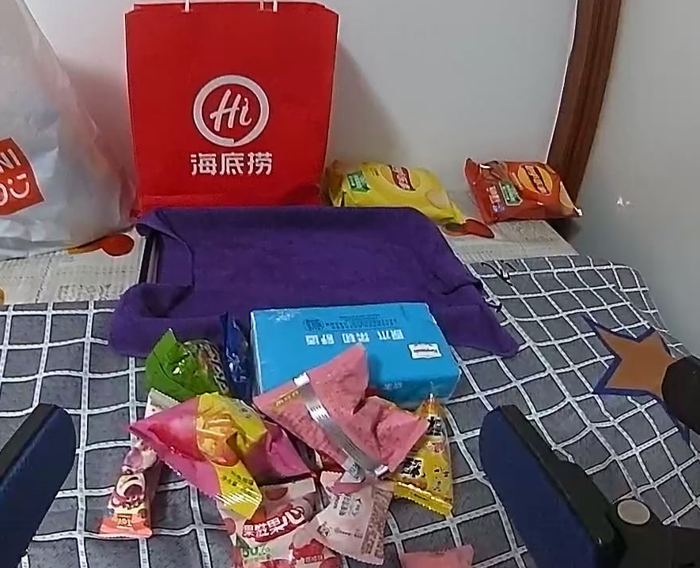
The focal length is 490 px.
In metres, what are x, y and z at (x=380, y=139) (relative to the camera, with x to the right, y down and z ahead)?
(0.048, -0.214, 0.703)

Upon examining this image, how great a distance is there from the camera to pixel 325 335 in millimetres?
374

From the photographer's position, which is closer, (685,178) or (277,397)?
(277,397)

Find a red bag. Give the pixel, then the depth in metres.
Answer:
(230, 100), 0.494 metres

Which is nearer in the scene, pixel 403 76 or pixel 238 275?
pixel 238 275

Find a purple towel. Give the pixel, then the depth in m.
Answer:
(303, 265), 0.538 m

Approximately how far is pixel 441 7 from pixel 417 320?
0.476 meters

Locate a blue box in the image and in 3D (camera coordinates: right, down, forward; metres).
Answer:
(382, 359), at (0.025, 0.056, 0.364)

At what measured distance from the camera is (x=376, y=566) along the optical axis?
10.94 inches

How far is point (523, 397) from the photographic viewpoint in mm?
424

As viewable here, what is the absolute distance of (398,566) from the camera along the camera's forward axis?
0.280 m

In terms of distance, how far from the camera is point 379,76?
0.646 metres

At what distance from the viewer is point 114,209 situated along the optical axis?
1.744 ft

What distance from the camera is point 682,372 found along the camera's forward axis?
4.68 inches

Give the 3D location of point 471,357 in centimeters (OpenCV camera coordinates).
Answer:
(11.9, 7.1, 46.2)

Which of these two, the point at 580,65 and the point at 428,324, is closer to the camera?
the point at 428,324

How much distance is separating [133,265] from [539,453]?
502 millimetres

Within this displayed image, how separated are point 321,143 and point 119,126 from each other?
27.5 cm

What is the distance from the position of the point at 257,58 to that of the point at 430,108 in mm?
317

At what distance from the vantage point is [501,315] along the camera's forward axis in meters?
0.515
